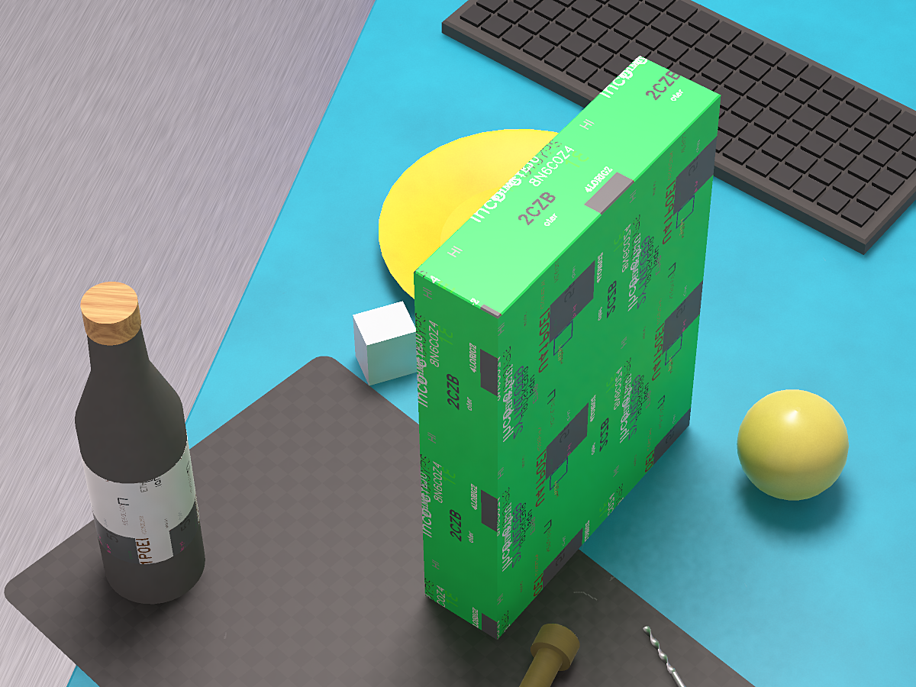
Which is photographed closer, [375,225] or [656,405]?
[656,405]

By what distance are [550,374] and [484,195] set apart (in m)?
0.375

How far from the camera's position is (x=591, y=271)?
1.274 metres

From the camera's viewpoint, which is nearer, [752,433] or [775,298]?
[752,433]

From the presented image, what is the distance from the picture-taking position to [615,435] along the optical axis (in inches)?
55.83

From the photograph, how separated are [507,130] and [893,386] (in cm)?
32.5

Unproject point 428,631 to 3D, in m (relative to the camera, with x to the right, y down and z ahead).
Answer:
(-0.017, 0.168, 1.419)

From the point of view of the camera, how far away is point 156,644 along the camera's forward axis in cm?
141.5

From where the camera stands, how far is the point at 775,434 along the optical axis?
1436 millimetres

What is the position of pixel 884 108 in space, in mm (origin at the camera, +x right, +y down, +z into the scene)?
(294, -162, 1682)

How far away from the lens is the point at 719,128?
1.672 m

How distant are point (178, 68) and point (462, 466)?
172.7 centimetres

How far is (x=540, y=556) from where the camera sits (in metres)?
1.408

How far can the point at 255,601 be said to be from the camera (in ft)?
4.706

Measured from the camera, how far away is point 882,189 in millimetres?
1633

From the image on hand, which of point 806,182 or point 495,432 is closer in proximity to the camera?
point 495,432

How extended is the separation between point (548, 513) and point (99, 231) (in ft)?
4.867
